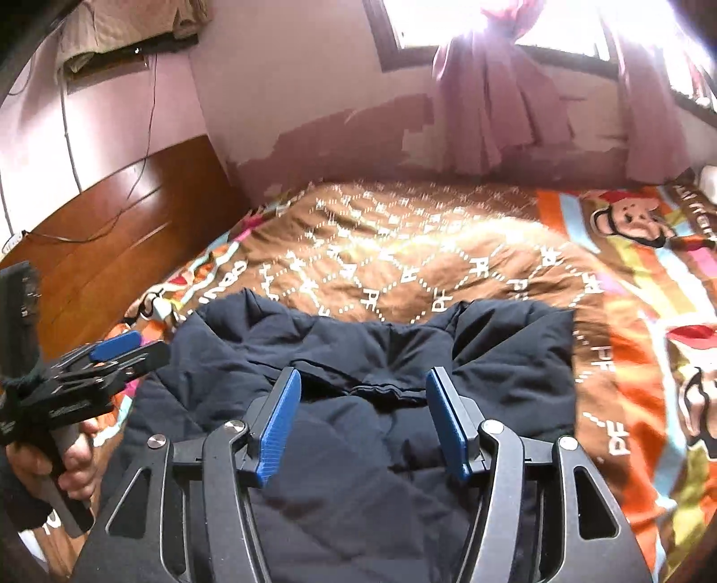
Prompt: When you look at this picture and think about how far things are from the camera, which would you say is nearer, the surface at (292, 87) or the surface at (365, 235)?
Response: The surface at (365, 235).

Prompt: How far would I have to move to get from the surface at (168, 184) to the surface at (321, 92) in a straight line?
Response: Roughly 0.745 m.

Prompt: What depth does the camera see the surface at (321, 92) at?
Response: Roughly 0.882 m.

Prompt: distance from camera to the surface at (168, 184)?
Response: Roughly 0.879 m.

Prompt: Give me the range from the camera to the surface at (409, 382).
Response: Roughly 0.242 m.

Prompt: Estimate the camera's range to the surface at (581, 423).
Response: Roughly 0.159 m.

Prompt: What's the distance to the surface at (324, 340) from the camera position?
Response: Roughly 0.281 m.

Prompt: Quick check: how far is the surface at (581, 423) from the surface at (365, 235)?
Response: Roughly 0.536 m.

